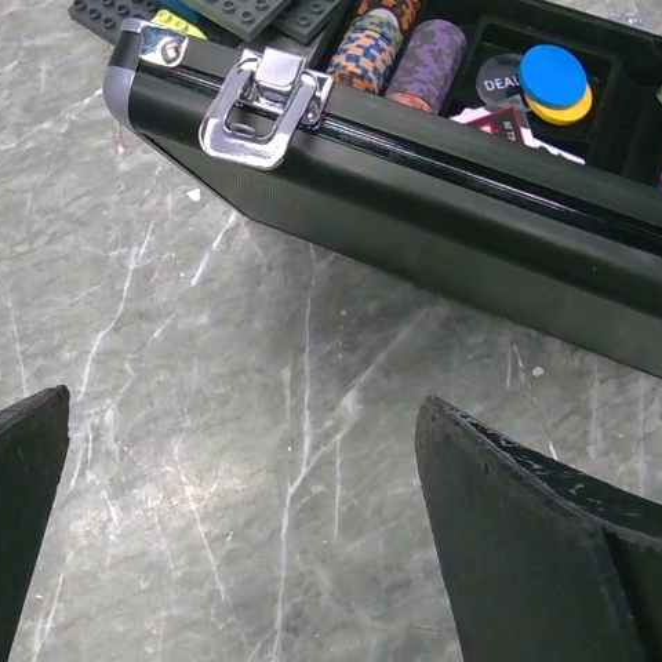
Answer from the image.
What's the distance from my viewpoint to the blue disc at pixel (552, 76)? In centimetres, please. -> About 41.6 cm.
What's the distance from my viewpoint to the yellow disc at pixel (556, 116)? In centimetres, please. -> About 41.4 cm.
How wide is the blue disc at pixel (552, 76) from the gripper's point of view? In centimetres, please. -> About 4.9 cm.
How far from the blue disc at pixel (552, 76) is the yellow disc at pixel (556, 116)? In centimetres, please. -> About 2.9 cm.
